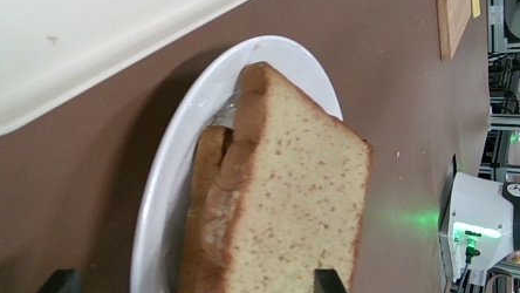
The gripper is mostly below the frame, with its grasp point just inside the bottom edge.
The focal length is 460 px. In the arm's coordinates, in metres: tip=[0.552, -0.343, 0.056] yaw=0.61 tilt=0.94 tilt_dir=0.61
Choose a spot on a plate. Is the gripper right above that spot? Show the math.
Plate: at (157, 242)
Going straight down, the gripper lands at: (141, 264)
Offset right in the picture ≈ 0.019 m
Offset up in the picture ≈ 0.001 m
Picture right, in the arm's axes = (cos(yaw), sin(yaw)) = (cos(0.61), sin(0.61)) = (0.820, 0.573)
Picture up, in the arm's axes = (-sin(yaw), cos(yaw)) = (-0.573, 0.820)
Move = offset right * picture right + offset up * picture up = 0.019 * (0.820, 0.573) + 0.001 * (-0.573, 0.820) = (0.015, 0.012) m
Goal = tip + move = (0.552, -0.343) + (0.015, 0.012) = (0.567, -0.331) m
Distance to move = sqrt(0.015^2 + 0.012^2) = 0.019 m
Lined up (within 0.02 m)? 0.019 < 0.02, so yes
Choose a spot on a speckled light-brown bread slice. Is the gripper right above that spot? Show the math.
Speckled light-brown bread slice: at (285, 203)
Going straight down, the gripper lands at: (141, 264)
Offset right in the picture ≈ 0.079 m
Offset up in the picture ≈ 0.010 m
Picture right, in the arm's axes = (cos(yaw), sin(yaw)) = (cos(0.61), sin(0.61)) = (0.820, 0.573)
Picture up, in the arm's axes = (-sin(yaw), cos(yaw)) = (-0.573, 0.820)
Move = offset right * picture right + offset up * picture up = 0.079 * (0.820, 0.573) + 0.010 * (-0.573, 0.820) = (0.059, 0.053) m
Goal = tip + move = (0.552, -0.343) + (0.059, 0.053) = (0.611, -0.290) m
Distance to move = sqrt(0.059^2 + 0.053^2) = 0.079 m
Lined up (within 0.02 m)? 0.079 >= 0.02, so no
